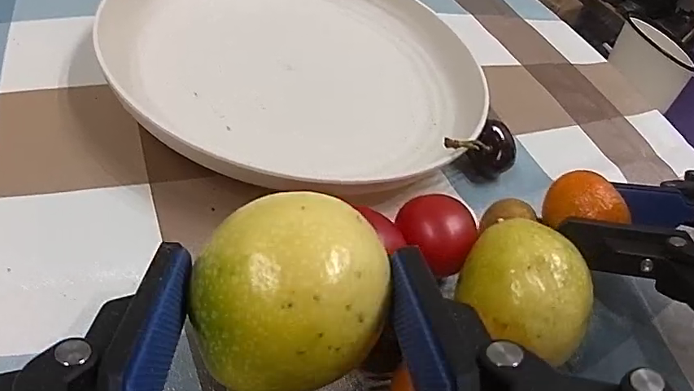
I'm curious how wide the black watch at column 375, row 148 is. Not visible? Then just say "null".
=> null
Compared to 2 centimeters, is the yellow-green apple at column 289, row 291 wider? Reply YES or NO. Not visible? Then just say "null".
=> YES
